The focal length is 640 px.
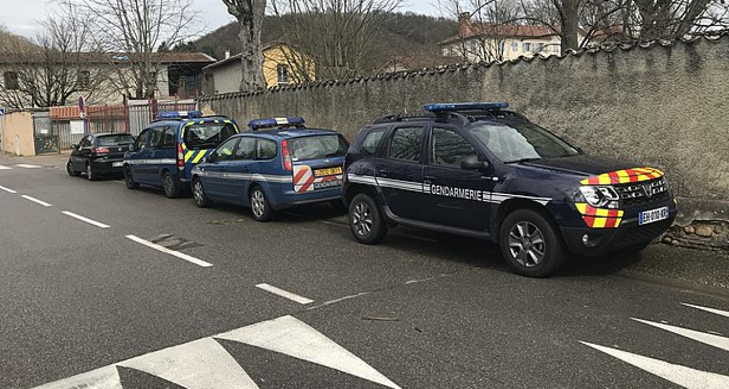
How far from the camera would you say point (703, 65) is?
7.34 metres

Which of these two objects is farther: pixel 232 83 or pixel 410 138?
pixel 232 83

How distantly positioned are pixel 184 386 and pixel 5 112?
4070 centimetres

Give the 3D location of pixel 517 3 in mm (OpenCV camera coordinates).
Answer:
(4544, -5642, 18922)

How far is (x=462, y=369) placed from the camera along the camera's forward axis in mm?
4121

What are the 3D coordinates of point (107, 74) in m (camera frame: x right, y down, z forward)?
(-18.20, -8.49, 45.19)

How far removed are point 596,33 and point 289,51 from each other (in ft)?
39.0

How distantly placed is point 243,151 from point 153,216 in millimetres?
2172

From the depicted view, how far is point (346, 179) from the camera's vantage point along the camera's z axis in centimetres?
849

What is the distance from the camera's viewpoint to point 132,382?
4074 mm

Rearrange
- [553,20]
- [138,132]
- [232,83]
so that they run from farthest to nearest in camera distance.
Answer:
[232,83] > [138,132] > [553,20]

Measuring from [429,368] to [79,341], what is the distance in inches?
106

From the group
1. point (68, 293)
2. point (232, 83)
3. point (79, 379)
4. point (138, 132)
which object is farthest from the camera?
point (232, 83)

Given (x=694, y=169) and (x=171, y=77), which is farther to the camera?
(x=171, y=77)

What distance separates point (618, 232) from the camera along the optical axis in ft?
19.3

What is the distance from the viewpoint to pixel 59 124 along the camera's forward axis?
34.0 m

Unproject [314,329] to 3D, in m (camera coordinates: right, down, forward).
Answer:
(-0.39, 1.05, 4.98)

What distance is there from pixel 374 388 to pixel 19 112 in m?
36.9

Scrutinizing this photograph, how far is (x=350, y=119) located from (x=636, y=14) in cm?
671

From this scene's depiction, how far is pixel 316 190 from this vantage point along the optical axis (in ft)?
32.4

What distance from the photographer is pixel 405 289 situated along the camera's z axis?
6.09 m

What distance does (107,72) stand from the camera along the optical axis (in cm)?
4538

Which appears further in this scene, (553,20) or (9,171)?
(9,171)
